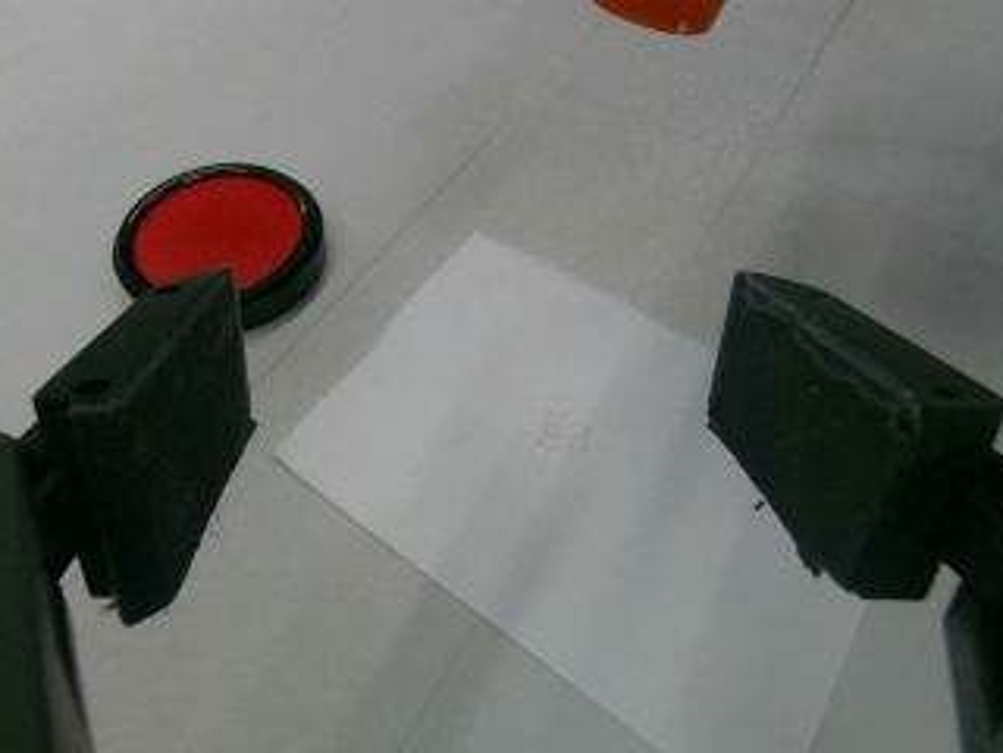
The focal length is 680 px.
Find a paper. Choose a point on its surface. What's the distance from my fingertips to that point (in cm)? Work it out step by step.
Where the fingertips would meet: pixel (465, 347), depth ≈ 10.8 cm
Paper: pixel (506, 443), depth ≈ 19.4 cm
Ahead = object depth - fingertip depth = 19.4 - 10.8 = 8.6 cm
Right of the fingertips ≈ 1.5 cm
Down from the fingertips ≈ 2.4 cm
Distance = √(ahead² + right² + down²) = √(8.6² + 1.5² + 2.4²) = 9.1 cm
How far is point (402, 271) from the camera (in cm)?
23.1
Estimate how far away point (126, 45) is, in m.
0.31
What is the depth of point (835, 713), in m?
0.15
